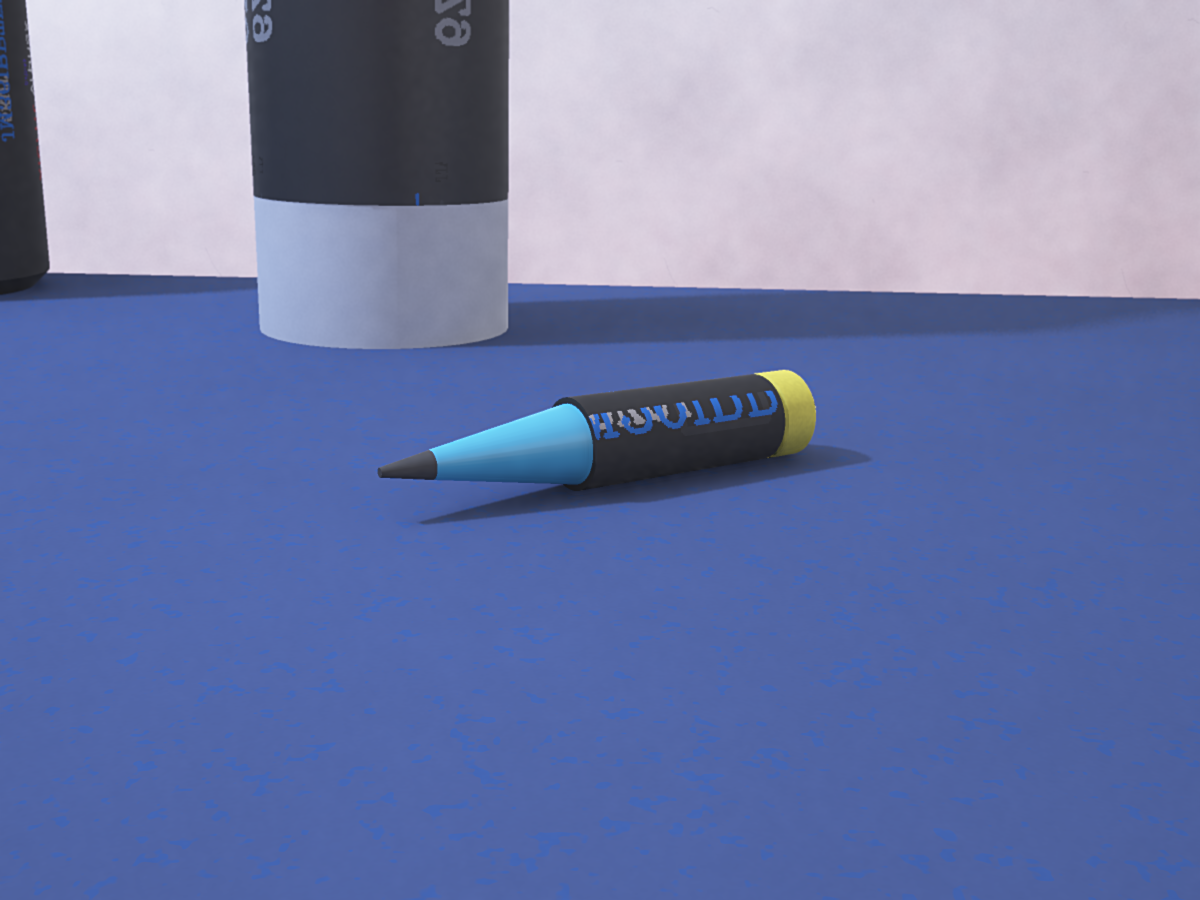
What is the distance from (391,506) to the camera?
8.63 inches

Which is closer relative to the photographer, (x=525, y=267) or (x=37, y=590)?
(x=37, y=590)

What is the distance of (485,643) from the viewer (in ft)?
0.539

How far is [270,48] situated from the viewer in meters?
0.346

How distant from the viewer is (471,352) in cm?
35.7

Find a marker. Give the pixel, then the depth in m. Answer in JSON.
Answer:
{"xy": [631, 435], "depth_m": 0.226}

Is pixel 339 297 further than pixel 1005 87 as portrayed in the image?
No

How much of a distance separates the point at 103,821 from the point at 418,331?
0.813 ft

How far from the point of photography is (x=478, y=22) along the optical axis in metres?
0.350

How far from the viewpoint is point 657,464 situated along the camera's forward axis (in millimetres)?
231

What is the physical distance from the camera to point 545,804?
0.416 ft

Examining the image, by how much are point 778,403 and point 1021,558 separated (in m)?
0.061

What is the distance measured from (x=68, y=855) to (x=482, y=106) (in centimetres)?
27.7

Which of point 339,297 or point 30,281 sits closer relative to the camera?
point 339,297

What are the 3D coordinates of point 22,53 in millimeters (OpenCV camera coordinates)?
(-197, -136, 432)

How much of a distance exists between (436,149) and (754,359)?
10.6 cm

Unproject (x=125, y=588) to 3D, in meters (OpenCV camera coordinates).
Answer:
(-0.068, 0.020, 0.180)

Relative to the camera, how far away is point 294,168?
0.350 metres
